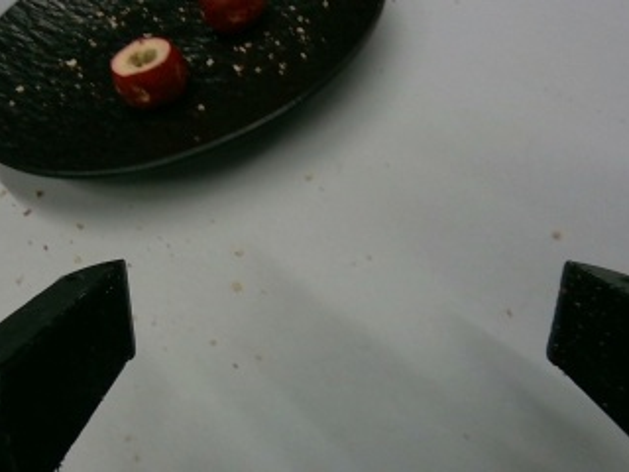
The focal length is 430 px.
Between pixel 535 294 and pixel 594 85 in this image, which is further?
pixel 594 85

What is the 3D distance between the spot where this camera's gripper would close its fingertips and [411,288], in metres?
0.033

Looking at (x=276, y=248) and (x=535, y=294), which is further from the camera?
(x=276, y=248)

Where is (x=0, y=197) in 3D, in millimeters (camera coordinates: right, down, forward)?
(-138, -17, 182)

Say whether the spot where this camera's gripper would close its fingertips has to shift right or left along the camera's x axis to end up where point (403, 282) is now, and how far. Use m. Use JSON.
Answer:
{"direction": "right", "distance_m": 0.023}

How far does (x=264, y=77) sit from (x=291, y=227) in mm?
71

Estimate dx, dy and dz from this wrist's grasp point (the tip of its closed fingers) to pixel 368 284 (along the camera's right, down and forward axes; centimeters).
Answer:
(1.2, 0.9, 2.2)

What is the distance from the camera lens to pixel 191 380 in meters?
0.126

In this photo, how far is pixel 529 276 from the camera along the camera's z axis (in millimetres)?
129

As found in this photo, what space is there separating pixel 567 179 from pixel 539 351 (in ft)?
0.203

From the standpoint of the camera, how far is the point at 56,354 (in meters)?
0.064

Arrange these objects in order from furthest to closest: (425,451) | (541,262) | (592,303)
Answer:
(541,262)
(425,451)
(592,303)

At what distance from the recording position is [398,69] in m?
0.189

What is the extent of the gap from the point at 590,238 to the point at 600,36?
4.03 inches

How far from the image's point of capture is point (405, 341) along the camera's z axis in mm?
124

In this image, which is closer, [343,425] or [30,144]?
[343,425]

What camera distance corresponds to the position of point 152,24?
0.223m

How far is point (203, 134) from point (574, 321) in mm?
127

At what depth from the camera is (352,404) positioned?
0.382ft

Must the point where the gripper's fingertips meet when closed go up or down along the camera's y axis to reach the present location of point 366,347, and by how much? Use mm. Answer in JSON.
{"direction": "down", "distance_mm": 26}

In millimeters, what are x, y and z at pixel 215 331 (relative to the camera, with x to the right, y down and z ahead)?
(-31, 30, 134)

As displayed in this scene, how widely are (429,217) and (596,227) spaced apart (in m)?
0.050

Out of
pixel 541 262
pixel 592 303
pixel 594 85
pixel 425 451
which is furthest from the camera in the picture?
pixel 594 85

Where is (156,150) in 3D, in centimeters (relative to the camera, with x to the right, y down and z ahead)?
(-5.8, -3.1, 15.3)

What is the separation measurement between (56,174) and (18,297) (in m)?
0.047

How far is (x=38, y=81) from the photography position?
203 mm

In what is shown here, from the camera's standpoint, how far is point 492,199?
0.145m
